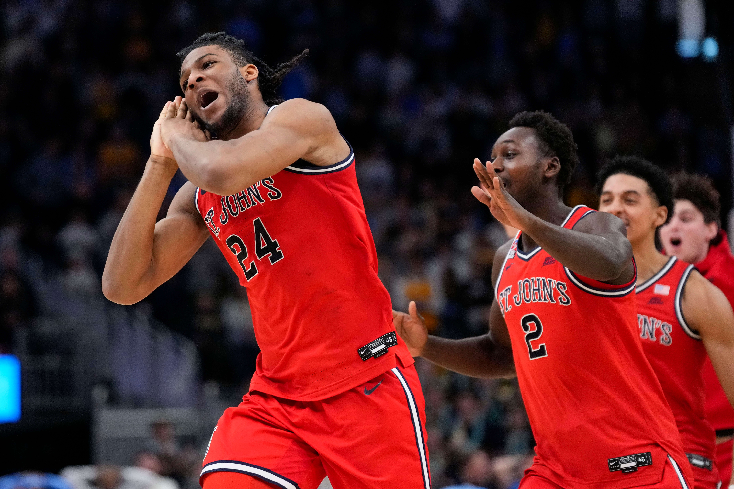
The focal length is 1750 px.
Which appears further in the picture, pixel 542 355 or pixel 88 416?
pixel 88 416

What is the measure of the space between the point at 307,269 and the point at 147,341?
57.0 ft

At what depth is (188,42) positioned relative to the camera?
102 feet

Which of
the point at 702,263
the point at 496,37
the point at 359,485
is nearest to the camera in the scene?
the point at 359,485

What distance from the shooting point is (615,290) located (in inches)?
295

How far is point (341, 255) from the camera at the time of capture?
284 inches

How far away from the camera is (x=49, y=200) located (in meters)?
26.5

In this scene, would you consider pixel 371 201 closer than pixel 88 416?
No

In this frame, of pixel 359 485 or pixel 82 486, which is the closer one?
pixel 359 485

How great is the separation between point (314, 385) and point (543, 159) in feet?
5.88

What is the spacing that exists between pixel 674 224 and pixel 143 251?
13.5 feet

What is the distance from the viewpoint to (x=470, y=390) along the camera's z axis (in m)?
21.7

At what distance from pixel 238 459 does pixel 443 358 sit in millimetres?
2324

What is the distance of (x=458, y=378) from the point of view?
73.0 ft

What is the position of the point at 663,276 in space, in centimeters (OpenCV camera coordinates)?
(154, 16, 909)

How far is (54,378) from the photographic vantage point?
74.5 ft

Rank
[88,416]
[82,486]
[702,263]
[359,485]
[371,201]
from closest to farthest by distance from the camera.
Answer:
[359,485], [702,263], [82,486], [88,416], [371,201]

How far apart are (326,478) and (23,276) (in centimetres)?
1494

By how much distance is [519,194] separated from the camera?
26.5 ft

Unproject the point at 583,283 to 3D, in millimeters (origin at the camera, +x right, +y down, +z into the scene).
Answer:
(924, 166, 7480)

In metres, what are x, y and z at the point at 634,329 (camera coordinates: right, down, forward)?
(1.17, 0.37, 7.66)

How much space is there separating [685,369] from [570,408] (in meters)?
1.41

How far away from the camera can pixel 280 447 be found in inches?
275
